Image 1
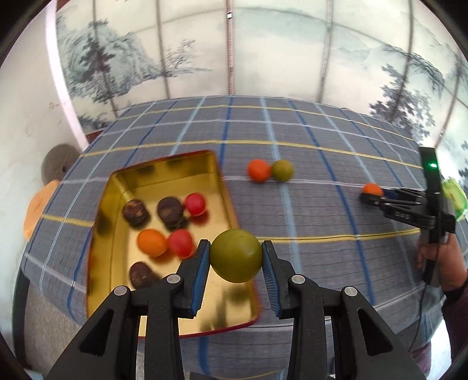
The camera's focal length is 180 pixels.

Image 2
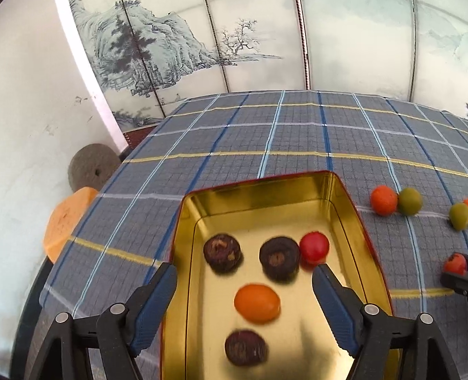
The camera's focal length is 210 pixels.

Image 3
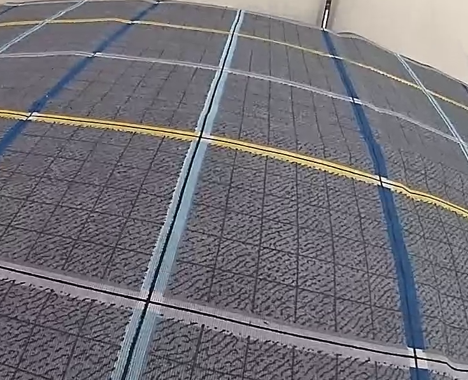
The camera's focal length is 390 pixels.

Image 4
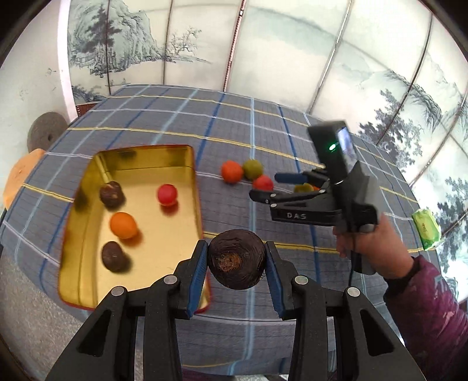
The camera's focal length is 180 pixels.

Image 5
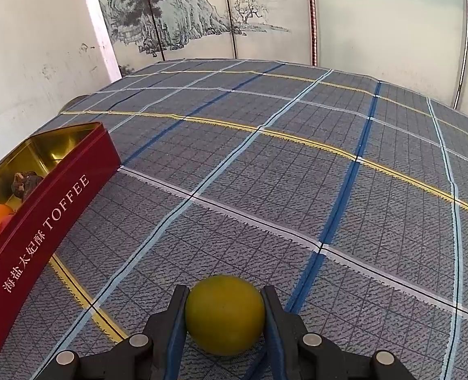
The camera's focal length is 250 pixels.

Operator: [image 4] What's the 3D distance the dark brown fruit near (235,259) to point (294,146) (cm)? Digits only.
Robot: 39
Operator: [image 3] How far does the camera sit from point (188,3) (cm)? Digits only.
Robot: 48
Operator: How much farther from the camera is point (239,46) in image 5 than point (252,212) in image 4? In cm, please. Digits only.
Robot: 76
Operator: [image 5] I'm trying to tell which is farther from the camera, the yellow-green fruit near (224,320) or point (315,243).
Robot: point (315,243)
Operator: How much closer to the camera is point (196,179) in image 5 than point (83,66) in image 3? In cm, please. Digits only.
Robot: 7
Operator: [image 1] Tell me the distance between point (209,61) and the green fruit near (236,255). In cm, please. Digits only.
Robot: 102
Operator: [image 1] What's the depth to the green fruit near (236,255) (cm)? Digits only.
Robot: 10
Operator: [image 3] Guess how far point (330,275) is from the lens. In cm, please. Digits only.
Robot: 15
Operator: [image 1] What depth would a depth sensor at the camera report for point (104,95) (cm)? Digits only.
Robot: 96
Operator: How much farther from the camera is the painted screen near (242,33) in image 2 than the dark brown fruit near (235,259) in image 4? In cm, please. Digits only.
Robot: 72
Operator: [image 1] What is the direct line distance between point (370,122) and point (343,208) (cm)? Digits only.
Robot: 53
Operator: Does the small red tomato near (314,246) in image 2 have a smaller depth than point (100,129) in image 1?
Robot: yep
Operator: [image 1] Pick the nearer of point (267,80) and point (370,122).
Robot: point (370,122)
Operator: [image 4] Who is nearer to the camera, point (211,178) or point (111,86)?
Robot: point (211,178)
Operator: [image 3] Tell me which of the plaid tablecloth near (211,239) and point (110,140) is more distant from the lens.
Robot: point (110,140)
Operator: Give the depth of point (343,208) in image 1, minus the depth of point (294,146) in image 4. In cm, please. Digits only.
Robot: -17
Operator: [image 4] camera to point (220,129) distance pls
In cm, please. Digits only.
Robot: 41
